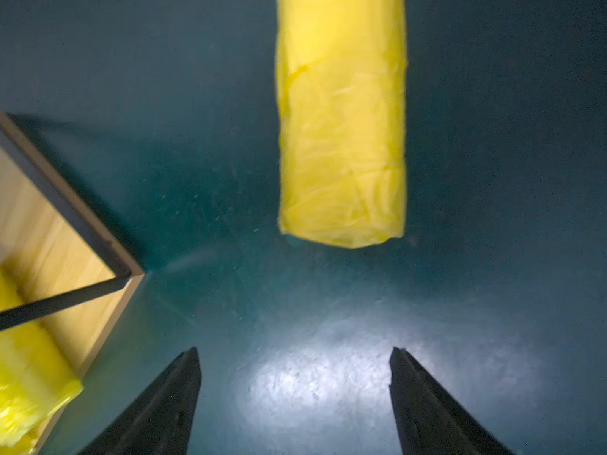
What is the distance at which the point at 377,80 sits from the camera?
0.329 ft

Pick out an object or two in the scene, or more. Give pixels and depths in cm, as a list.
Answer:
- loose yellow roll (341, 130): 10.3 cm

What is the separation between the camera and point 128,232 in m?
0.187

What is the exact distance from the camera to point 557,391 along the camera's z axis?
134 mm

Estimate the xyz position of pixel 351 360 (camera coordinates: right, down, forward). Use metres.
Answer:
(0.028, 0.073, 0.156)

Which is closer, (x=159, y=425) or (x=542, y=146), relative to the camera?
(x=159, y=425)

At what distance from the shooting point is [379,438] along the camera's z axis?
0.511 ft

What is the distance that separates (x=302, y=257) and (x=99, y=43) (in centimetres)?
21.3

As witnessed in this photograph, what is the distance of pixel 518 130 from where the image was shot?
0.129m

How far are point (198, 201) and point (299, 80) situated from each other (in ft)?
0.341

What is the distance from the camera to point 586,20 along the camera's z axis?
0.120 m

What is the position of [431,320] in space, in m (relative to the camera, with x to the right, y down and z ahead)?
(0.069, 0.047, 0.144)

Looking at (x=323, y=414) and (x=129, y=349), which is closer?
(x=323, y=414)

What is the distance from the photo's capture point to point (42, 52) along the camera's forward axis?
19.3 centimetres

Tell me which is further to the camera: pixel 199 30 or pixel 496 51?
pixel 199 30

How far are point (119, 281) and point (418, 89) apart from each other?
0.693ft

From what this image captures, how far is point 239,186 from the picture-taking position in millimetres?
163

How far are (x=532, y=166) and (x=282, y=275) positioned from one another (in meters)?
0.138
